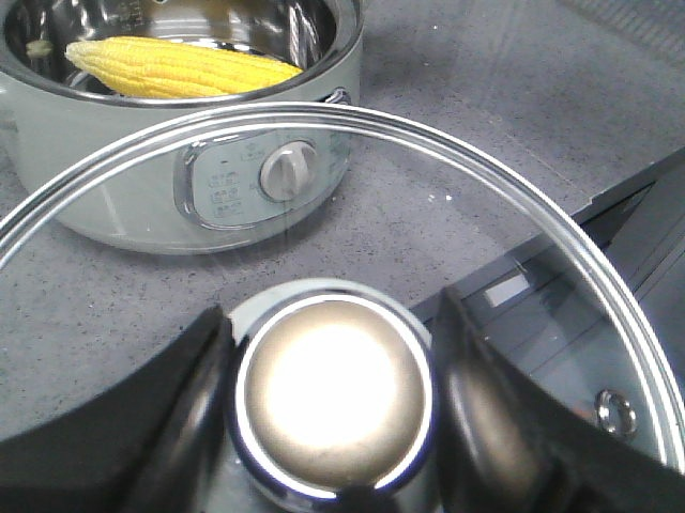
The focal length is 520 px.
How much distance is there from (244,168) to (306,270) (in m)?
0.102

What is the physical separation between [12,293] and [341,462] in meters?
0.319

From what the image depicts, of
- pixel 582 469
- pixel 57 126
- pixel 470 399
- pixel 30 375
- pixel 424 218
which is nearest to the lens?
pixel 582 469

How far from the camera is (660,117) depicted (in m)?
0.542

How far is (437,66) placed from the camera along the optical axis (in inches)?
22.51

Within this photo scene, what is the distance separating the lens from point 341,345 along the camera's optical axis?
0.108 meters

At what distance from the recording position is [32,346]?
313 millimetres

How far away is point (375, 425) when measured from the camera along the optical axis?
0.330ft

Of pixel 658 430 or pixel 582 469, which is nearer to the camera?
pixel 582 469

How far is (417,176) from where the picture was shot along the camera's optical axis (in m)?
0.449

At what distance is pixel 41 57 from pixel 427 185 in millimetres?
301

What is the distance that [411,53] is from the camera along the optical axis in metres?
0.585

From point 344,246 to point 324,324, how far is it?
0.914ft

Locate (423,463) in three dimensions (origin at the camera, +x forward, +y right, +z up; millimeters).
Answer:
(100, 15, -44)

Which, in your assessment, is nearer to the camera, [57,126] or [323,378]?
[323,378]

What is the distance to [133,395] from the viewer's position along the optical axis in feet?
0.263

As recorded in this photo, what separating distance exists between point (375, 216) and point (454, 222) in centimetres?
6.3

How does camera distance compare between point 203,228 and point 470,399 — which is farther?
point 203,228

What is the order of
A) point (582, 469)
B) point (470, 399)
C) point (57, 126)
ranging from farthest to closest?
point (57, 126) → point (470, 399) → point (582, 469)

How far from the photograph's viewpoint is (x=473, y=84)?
0.553m

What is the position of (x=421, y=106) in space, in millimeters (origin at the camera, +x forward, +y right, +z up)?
(519, 77, 125)

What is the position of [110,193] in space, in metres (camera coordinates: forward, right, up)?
(0.302, -0.133, 0.022)

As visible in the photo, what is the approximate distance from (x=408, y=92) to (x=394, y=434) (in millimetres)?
472
